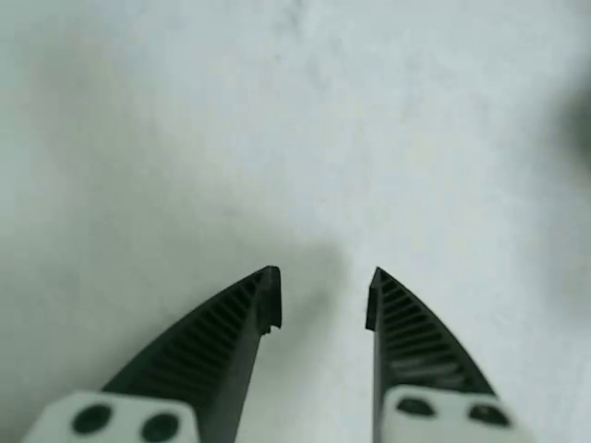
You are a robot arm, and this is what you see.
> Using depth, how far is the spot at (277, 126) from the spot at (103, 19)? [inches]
It's about 3.0 in.
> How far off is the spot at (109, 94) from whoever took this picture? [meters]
Roughly 0.158 m.
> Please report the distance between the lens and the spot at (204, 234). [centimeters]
Roughly 15.5 cm from the viewpoint.
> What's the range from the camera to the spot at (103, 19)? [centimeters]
Somewhere near 16.0 cm.
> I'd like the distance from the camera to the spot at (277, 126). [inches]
6.3 in from the camera.
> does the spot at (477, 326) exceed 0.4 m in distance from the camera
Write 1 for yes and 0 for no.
0
